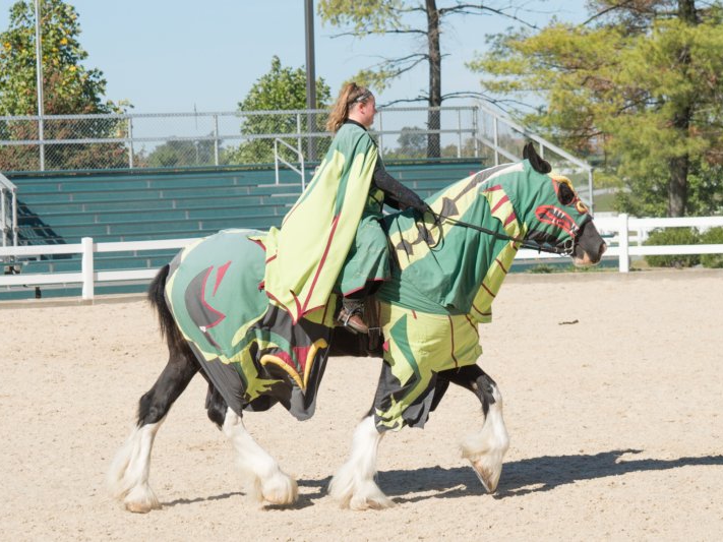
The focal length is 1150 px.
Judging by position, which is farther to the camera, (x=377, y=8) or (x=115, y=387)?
(x=377, y=8)

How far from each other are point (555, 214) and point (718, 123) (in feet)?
71.3

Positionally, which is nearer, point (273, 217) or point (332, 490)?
point (332, 490)

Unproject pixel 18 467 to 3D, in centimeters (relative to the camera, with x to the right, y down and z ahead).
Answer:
(-215, 123, 723)

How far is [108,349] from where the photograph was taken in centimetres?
1267

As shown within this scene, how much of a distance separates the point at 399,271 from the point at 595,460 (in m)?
2.01

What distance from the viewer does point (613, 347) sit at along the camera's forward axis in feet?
38.2

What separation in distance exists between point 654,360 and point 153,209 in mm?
14684

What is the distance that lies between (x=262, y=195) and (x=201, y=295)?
61.3ft

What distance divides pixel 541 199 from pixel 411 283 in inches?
33.2

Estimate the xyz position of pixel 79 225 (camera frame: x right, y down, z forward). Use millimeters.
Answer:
(-5533, -899, 22662)

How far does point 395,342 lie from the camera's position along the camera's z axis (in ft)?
19.2

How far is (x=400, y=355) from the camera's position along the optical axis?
5839mm

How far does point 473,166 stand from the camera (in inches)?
1012

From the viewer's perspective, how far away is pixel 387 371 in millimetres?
5886

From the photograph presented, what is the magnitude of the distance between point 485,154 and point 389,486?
64.9 ft

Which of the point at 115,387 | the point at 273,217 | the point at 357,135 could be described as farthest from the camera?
the point at 273,217

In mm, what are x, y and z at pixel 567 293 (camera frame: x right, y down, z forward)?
(3038, 329, 16933)

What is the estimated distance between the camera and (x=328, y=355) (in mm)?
6048

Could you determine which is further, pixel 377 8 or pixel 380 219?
pixel 377 8

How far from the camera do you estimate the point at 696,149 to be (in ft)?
84.3

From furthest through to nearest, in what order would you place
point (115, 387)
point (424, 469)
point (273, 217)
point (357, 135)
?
point (273, 217)
point (115, 387)
point (424, 469)
point (357, 135)

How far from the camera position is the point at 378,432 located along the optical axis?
587cm
